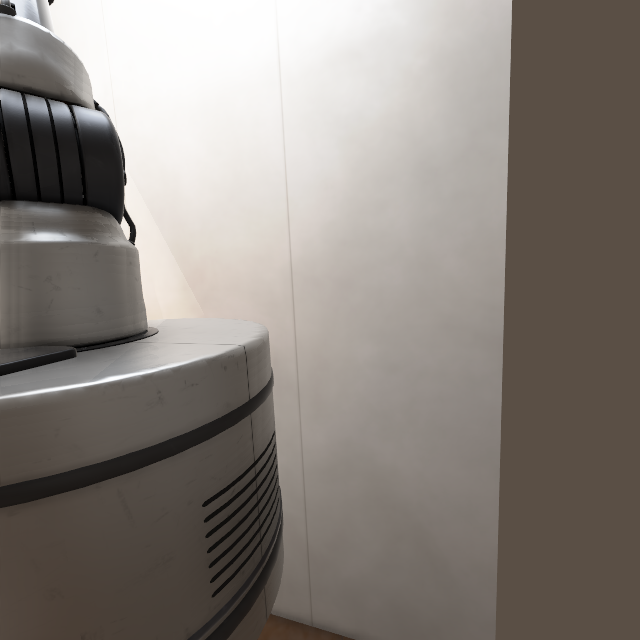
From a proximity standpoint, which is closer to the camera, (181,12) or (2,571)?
(2,571)

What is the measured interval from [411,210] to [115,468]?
33.42 inches

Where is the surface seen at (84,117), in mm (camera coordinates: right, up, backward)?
(-206, 177, -295)

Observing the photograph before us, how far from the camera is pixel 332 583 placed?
1113mm

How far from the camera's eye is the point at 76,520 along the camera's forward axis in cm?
18.8

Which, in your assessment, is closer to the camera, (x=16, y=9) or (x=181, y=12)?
(x=16, y=9)

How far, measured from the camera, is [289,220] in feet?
3.216

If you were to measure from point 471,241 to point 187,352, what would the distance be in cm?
78.5

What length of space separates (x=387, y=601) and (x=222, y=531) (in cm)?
112.2

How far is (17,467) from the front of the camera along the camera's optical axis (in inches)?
6.87

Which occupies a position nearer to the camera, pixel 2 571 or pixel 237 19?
pixel 2 571

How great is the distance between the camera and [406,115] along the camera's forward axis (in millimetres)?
844

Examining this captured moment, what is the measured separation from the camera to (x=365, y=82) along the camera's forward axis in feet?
2.831

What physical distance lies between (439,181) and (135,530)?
89.3 centimetres

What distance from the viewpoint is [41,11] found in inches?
13.07

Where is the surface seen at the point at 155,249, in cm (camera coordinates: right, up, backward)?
(-55.9, 23.9, -114.6)

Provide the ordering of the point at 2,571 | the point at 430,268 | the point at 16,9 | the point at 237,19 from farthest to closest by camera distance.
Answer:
1. the point at 237,19
2. the point at 430,268
3. the point at 16,9
4. the point at 2,571

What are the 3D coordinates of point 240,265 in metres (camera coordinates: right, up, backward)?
(-0.248, 0.170, -1.052)

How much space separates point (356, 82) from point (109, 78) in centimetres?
83.8

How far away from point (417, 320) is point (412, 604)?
2.882 ft

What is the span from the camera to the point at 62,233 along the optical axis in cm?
27.7

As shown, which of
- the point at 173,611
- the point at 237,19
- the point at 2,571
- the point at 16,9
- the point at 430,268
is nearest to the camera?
the point at 2,571

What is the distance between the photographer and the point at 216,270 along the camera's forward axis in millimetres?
1082
